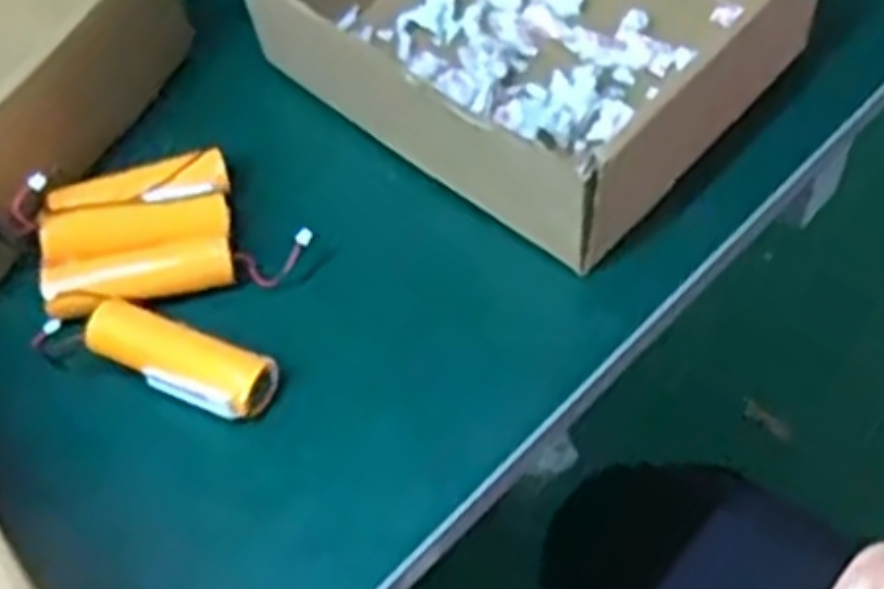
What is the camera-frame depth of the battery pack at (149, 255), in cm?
46.1
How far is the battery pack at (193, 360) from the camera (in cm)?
43.5
